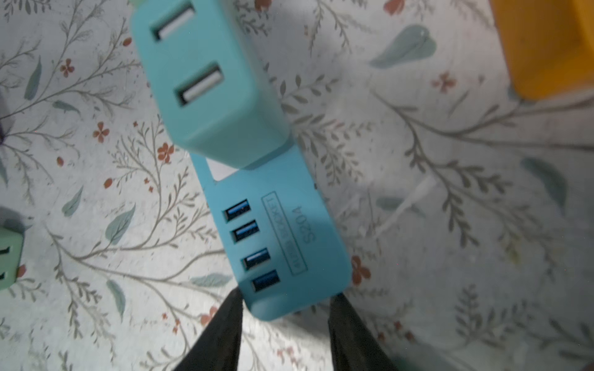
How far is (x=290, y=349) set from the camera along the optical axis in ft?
0.375

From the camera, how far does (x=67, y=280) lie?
0.492 feet

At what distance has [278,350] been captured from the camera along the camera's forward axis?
116 mm

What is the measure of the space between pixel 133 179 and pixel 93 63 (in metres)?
0.093

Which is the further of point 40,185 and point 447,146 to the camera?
point 40,185

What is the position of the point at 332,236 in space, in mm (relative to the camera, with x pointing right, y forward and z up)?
(19, 87, -22)

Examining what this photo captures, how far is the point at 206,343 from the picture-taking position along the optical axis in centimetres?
6.3

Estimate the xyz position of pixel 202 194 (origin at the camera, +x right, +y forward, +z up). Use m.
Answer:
(-0.053, 0.132, -0.008)

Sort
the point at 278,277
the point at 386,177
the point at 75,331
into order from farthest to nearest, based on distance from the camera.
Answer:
the point at 75,331 > the point at 386,177 > the point at 278,277

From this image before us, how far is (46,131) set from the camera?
16.4cm

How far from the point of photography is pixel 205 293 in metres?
0.127

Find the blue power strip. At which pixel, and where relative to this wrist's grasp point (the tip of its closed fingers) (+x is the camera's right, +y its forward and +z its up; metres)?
[289,192], offset (0.002, -0.004, 0.046)

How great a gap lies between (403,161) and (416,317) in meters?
0.073

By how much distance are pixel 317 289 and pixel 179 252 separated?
0.306 ft

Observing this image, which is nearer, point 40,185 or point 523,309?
point 523,309

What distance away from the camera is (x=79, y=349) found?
5.66 inches

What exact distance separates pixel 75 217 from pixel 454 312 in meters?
0.243

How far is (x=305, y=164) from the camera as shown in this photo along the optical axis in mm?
90
